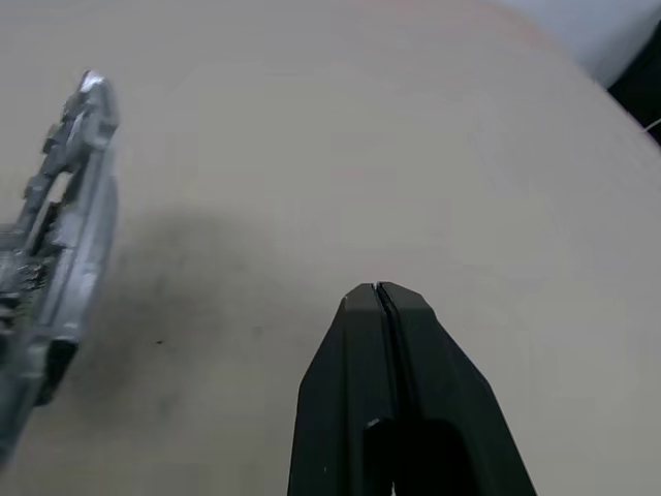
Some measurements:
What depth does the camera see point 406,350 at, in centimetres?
6.8 cm

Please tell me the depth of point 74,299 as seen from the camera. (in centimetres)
8.7 cm

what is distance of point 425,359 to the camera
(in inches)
2.6 in

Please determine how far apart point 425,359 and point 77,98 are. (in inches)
4.2 in

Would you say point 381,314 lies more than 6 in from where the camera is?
No

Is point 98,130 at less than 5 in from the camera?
Yes

